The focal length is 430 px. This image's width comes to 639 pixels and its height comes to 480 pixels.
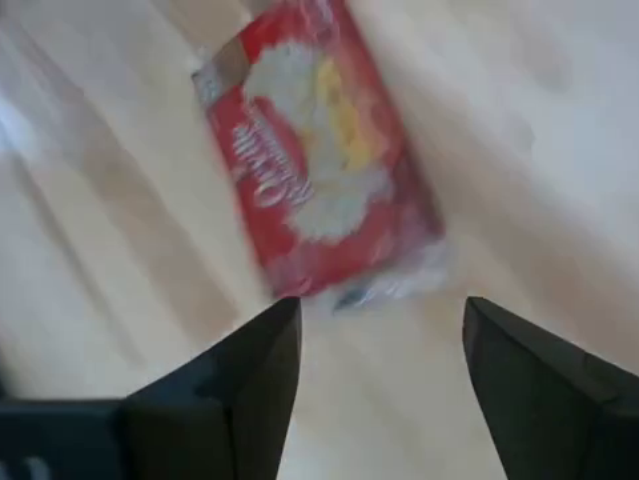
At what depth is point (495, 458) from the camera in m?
0.201

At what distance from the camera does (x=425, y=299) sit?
22.1 cm

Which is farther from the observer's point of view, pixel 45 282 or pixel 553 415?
pixel 45 282

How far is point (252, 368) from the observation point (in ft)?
0.228

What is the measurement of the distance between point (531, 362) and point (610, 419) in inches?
0.72

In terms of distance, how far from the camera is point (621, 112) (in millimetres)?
183

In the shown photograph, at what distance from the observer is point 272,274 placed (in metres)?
0.251

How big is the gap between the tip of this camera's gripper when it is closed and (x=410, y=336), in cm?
12.4

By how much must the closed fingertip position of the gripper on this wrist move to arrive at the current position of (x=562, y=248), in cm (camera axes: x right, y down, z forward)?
(9.6, -1.5, 8.4)

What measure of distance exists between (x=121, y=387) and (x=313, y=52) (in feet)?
0.877

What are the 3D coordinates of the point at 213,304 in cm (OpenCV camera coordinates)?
(-6.9, 4.2, 28.7)

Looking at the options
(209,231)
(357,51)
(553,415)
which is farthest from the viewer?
(209,231)

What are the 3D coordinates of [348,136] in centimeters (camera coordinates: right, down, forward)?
(1.6, -5.5, 23.1)

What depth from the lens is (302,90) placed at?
249 mm

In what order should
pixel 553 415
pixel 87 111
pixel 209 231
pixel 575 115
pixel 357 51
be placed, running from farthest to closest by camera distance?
pixel 87 111
pixel 209 231
pixel 357 51
pixel 575 115
pixel 553 415

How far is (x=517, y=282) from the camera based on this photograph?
20.1 centimetres

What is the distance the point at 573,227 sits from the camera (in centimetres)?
19.0

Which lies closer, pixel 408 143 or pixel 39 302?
pixel 408 143

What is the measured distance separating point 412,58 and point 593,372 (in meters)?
0.206

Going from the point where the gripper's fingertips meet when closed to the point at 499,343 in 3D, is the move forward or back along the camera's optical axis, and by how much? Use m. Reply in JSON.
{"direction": "back", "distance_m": 0.025}

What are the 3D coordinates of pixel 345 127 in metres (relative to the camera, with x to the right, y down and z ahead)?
(0.014, -0.061, 0.232)

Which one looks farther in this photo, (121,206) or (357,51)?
(121,206)

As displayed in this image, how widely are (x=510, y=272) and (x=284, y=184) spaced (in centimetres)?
13.1

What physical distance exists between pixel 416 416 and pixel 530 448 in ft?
0.515

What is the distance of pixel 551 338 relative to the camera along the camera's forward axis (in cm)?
7.8

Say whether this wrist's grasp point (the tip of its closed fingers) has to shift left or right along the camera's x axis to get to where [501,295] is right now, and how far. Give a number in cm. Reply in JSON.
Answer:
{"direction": "right", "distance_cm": 7.2}

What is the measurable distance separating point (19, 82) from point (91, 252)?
0.191m
